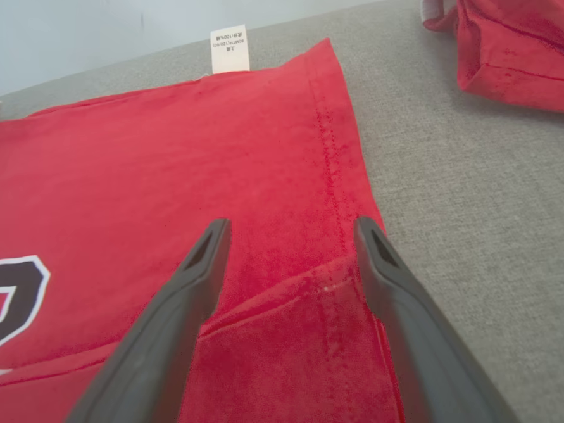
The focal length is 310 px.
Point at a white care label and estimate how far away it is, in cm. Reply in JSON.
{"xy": [228, 38], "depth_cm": 21.4}
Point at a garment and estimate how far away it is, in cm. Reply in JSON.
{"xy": [59, 202], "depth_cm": 16.9}
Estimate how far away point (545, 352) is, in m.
0.095
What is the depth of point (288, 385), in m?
0.102
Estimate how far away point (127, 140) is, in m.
0.195
